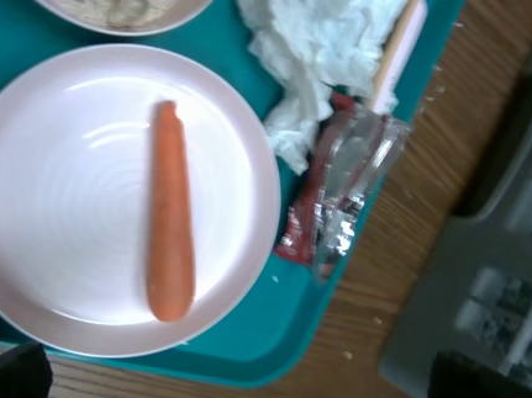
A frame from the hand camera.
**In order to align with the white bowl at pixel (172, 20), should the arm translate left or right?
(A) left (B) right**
A

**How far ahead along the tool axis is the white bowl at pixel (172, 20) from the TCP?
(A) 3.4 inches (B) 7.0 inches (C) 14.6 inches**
B

